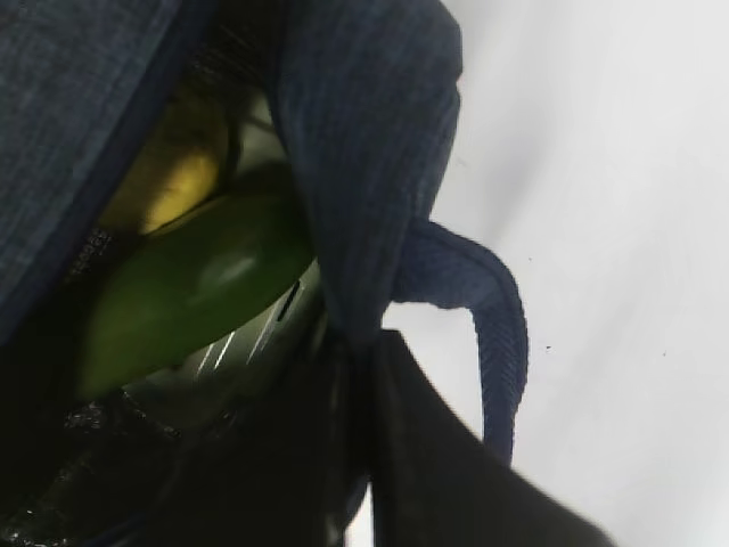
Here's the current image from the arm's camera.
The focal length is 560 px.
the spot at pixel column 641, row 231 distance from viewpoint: 13.0 in
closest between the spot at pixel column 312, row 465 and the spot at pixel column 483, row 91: the spot at pixel column 312, row 465
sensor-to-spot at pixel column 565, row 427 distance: 13.2 in
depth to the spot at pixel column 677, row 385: 13.4 in
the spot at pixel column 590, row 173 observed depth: 12.9 in
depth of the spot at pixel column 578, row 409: 13.2 in
